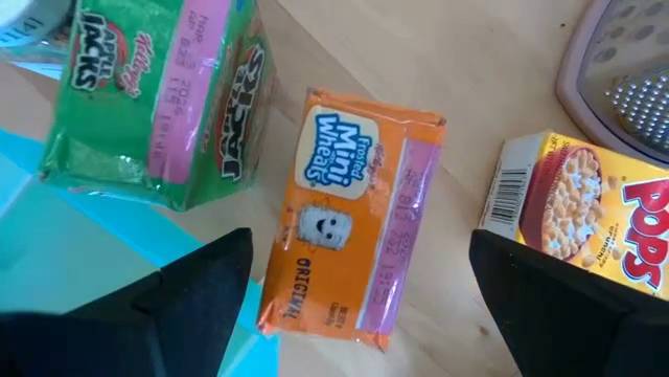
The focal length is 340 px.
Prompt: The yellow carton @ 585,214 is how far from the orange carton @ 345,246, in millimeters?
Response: about 157 millimeters

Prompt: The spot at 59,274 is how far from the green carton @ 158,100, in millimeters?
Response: about 188 millimeters

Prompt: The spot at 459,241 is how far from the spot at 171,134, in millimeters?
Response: about 186 millimeters

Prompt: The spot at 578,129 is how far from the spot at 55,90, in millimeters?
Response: about 328 millimeters

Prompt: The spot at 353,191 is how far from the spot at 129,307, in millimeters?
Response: about 56 millimeters

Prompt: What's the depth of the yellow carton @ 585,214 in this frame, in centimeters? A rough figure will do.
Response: about 18 centimeters

